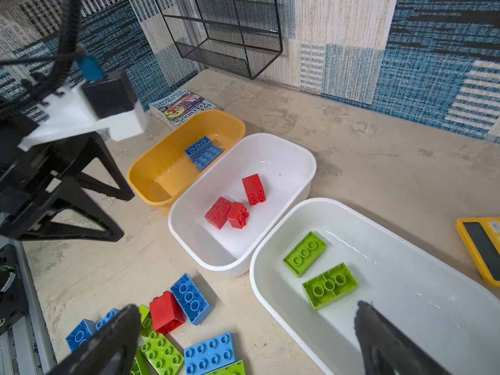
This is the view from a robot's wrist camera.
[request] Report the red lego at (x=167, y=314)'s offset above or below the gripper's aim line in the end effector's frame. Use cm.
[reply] The gripper's vertical error to the red lego at (x=167, y=314), expressed in its own frame, is 19.1 cm down.
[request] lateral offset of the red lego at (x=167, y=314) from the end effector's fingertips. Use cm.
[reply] 10.9 cm left, approximately.
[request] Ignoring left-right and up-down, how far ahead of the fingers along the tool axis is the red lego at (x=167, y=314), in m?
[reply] Around 0.142 m to go.
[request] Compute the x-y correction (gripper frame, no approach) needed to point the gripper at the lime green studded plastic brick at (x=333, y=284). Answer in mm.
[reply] Move the gripper 114 mm right and 142 mm down.
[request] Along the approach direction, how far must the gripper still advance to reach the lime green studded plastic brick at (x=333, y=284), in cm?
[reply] About 14.5 cm along the axis.
